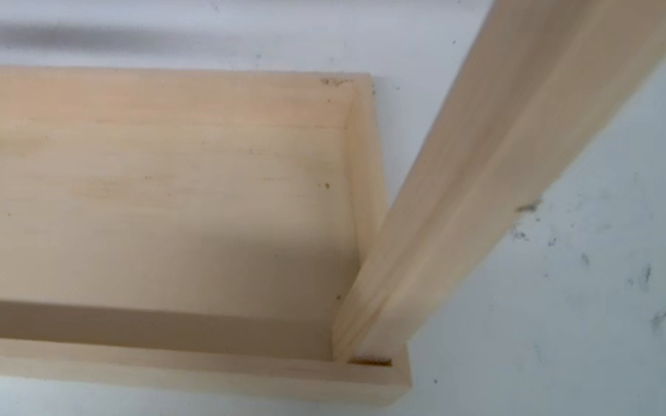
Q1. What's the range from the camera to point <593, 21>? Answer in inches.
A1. approximately 3.1 inches

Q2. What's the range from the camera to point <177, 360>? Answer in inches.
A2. approximately 7.5 inches

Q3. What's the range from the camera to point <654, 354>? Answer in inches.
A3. approximately 10.7 inches

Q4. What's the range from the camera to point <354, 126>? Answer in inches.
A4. approximately 11.0 inches

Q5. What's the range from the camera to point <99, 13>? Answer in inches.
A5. approximately 12.7 inches

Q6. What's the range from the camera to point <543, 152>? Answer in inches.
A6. approximately 4.0 inches

